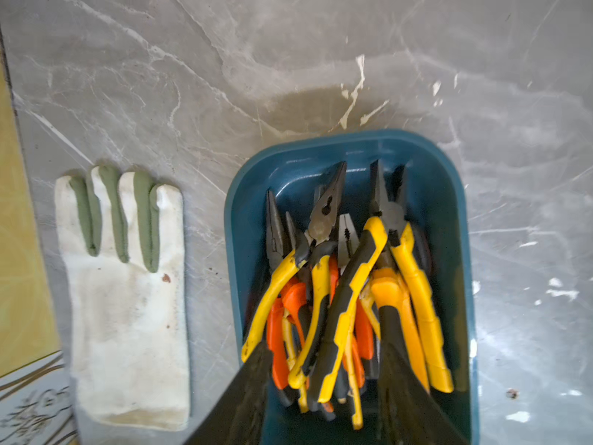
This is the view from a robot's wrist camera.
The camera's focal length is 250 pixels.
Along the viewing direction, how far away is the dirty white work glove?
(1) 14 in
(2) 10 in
(2) 10 in
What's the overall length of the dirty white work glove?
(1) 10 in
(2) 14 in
(1) 10 in
